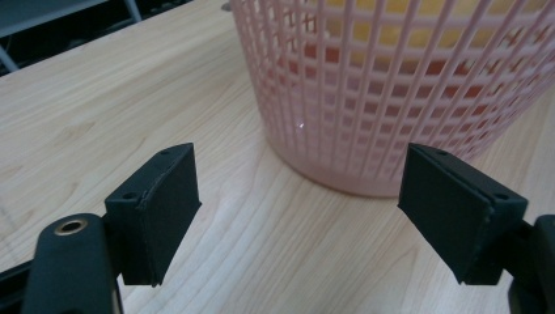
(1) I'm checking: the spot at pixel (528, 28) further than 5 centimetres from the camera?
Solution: yes
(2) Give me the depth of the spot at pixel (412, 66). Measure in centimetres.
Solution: 13.3 centimetres or so.
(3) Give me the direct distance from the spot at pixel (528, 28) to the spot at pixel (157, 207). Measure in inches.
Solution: About 6.0 inches.
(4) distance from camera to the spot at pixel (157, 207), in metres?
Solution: Around 0.075 metres.
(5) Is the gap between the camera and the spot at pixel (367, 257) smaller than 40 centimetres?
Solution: yes
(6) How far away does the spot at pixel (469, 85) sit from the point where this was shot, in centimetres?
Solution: Somewhere near 13.4 centimetres.
